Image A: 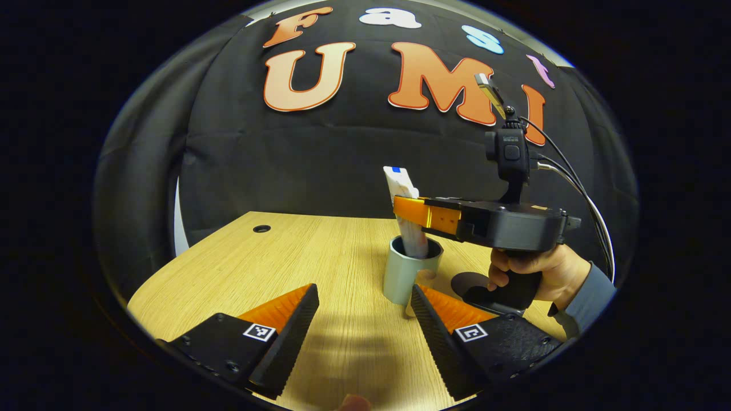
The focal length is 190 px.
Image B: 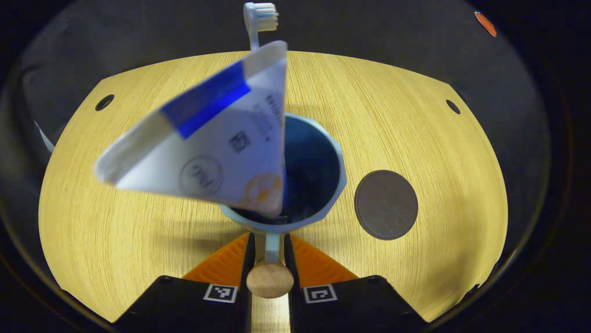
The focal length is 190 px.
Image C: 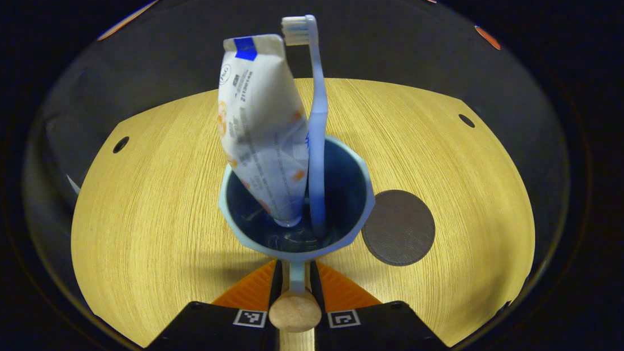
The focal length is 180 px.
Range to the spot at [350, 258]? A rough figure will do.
~16 cm
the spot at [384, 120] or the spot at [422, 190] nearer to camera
the spot at [422, 190]
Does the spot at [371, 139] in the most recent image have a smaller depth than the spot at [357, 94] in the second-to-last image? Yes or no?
yes
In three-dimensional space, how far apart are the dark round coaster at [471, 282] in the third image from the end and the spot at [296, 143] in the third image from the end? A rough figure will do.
~61 cm
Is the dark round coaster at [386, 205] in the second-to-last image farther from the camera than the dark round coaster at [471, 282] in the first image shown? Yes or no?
no
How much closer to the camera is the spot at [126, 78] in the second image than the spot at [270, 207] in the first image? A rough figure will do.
32 cm
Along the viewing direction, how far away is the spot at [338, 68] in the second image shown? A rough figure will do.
~33 cm
